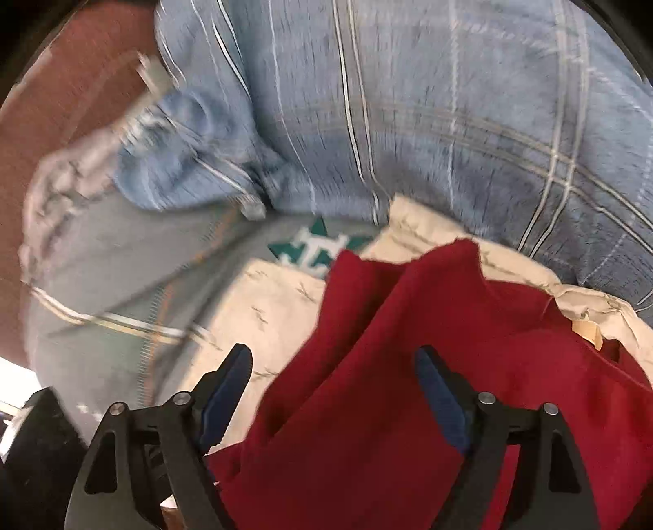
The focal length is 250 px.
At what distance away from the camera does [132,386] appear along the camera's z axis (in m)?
0.190

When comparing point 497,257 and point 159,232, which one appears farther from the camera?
point 159,232

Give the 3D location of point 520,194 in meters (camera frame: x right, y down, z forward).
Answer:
(0.127, -0.056, 0.125)

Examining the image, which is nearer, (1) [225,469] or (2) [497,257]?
(1) [225,469]

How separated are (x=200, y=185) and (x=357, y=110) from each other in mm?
170

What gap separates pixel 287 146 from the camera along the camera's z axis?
21.8 cm

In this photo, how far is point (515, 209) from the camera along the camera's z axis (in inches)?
5.35

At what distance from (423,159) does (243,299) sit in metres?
0.191

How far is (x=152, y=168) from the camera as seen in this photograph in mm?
204

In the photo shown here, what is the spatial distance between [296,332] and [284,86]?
0.691 ft

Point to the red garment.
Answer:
(408,367)

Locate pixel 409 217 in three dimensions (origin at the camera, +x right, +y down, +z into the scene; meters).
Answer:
(0.064, -0.049, 0.189)

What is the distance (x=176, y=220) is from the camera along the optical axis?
0.222 metres

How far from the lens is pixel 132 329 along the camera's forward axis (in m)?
0.198

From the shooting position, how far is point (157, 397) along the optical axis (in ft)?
0.668

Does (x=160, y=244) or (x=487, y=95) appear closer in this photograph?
(x=487, y=95)

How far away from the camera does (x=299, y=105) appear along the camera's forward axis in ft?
0.584

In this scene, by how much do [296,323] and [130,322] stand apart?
181 mm
